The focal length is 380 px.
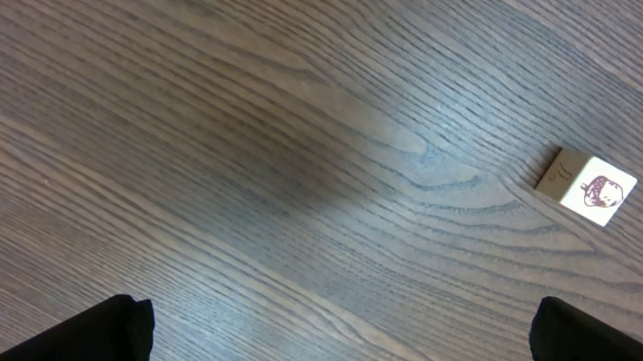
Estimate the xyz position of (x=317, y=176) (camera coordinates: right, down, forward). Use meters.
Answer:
(-0.002, -0.003, 0.238)

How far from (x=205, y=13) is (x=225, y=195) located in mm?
107

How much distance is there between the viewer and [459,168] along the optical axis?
0.768 feet

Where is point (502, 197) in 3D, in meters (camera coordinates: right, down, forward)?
(0.113, 0.011, 0.238)

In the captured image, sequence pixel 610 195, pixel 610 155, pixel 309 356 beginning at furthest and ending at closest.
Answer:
pixel 309 356 > pixel 610 155 > pixel 610 195

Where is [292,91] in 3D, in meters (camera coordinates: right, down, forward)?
(-0.017, -0.052, 0.226)

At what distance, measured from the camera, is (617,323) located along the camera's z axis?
0.838ft

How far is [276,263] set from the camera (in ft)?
0.825

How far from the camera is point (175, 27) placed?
0.723ft

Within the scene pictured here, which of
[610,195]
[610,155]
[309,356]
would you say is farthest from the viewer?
[309,356]

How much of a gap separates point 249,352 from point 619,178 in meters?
0.252

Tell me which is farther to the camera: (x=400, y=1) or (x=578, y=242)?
(x=578, y=242)

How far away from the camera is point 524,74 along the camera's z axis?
221mm

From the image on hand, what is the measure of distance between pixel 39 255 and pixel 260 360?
164 millimetres

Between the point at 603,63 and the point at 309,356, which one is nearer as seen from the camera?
the point at 603,63

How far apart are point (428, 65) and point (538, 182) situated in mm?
100

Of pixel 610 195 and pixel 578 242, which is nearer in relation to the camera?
pixel 610 195

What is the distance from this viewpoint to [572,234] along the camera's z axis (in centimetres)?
24.2

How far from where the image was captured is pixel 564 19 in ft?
0.700

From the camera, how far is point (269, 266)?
0.252 metres

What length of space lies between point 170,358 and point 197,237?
9.5cm

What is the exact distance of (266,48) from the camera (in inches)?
8.72

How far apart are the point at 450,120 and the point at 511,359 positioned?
0.174 m
